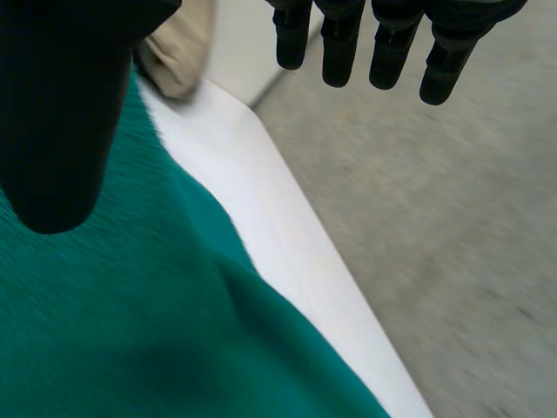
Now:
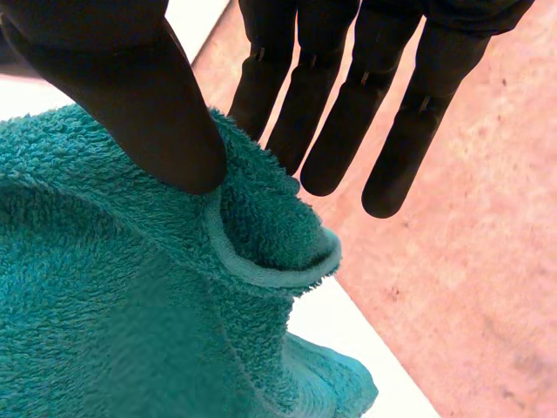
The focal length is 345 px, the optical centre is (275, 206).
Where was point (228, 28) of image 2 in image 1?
[310, 56]
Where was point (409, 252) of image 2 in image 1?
[530, 357]
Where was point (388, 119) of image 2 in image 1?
[507, 167]
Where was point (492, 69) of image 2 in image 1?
out of view
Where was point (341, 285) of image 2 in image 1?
[414, 381]
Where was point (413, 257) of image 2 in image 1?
[538, 365]
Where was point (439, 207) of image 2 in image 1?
out of view
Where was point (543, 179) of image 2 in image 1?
out of view
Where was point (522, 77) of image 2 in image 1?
out of view
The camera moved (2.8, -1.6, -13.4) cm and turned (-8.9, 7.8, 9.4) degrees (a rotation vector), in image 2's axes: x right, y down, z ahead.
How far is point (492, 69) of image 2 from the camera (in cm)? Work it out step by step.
Same point in image 1: out of view, so can't triangulate
Estimated depth ≈ 52.6 cm
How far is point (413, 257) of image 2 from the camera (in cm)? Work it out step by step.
Same point in image 1: (538, 365)
Lens distortion: small
Without the rotation = (538, 365) rotated by (8.9, -7.8, -9.4) degrees = (476, 259)
Parallax in x = 476 - 413 = 63 px
Pixels from centre = 476 - 275 = 201 px
Depth = (focal length * move right - pixels from centre * move ahead) / parallax = (345 * 2.8 - 201 * (-13.4)) / 63 = (966 - (-2693.4)) / 63 = 3659.4 / 63 = 58.1 cm
